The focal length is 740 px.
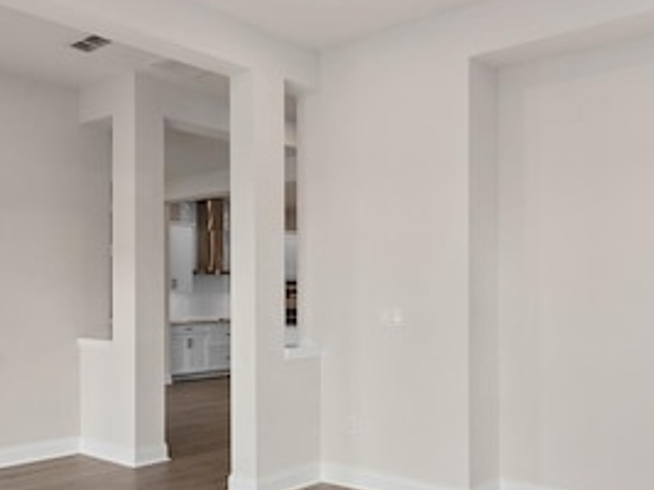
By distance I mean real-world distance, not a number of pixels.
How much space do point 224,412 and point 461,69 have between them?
16.2 feet

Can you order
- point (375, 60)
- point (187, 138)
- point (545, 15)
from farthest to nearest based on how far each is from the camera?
point (187, 138)
point (375, 60)
point (545, 15)

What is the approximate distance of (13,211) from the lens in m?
5.49

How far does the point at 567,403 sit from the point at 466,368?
2.05 feet

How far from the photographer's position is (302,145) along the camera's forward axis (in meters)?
5.40

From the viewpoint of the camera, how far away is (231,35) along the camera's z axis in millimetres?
4594

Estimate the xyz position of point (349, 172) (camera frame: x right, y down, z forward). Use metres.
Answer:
(0.13, -0.48, 5.14)

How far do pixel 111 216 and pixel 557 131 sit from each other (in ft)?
11.5

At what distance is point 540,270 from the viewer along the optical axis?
464cm

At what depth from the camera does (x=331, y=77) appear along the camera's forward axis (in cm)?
525

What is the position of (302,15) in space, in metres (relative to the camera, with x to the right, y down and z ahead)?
(-0.17, -1.39, 4.63)

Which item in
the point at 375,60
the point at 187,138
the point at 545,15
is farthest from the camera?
the point at 187,138

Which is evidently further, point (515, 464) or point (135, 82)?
point (135, 82)

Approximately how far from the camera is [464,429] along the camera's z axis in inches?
175

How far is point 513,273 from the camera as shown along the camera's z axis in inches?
187

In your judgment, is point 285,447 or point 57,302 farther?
point 57,302

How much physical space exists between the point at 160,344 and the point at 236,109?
6.41ft

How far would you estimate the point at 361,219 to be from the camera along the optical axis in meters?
5.06

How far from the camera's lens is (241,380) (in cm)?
472

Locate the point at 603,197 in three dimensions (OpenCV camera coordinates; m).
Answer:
(1.57, -0.26, 4.42)

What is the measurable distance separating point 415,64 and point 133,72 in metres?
2.16

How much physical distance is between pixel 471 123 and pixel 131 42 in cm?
205

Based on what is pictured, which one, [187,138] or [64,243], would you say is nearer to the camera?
[64,243]
